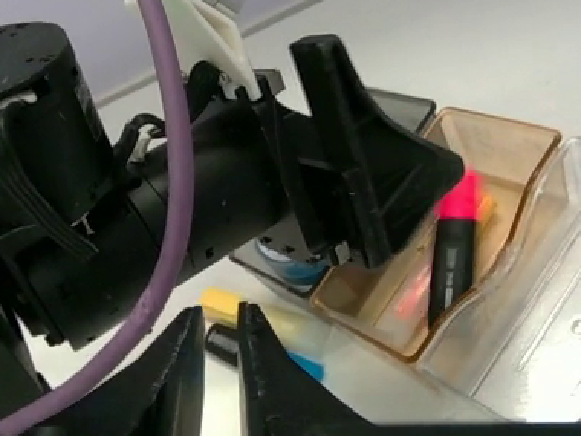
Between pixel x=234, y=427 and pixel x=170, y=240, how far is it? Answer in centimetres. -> It's about 27.5 centimetres.
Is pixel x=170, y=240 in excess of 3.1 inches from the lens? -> yes
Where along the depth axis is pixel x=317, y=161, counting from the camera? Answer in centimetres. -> Roughly 23.5 centimetres from the viewpoint.
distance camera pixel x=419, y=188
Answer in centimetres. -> About 27.3 centimetres.
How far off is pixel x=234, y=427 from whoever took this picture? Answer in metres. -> I'd say 0.416 metres.
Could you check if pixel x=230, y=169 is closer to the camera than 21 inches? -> yes
